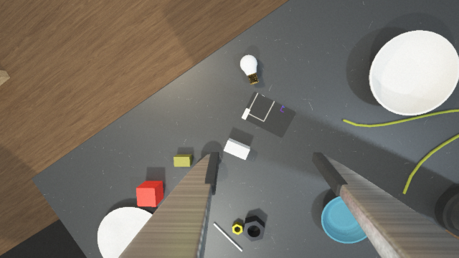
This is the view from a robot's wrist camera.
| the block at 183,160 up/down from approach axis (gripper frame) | 13.2 cm down |
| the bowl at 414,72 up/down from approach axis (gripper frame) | 3.0 cm up |
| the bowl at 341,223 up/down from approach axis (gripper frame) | 24.2 cm down |
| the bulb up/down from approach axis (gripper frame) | 3.6 cm up |
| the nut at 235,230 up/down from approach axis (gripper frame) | 27.2 cm down |
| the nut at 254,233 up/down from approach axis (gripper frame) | 27.3 cm down |
